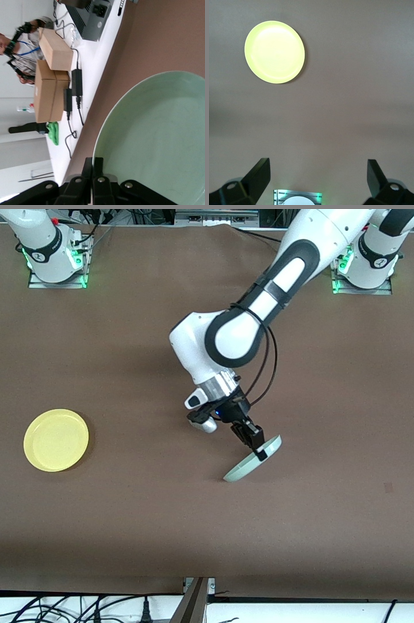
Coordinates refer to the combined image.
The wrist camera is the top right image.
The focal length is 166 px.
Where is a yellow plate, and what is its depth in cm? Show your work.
Location: (275, 52)
Edge pixels: (252, 29), (297, 74)
Apparent size = sqrt((297 - 252)^2 + (74 - 29)^2) = 64 px
Real size ≈ 18.4 cm
Depth = focal length * real size / apparent size = 166 * 18.4 / 64 = 47.7 cm
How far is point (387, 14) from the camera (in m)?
0.483
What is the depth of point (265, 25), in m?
0.485
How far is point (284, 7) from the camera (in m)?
0.482
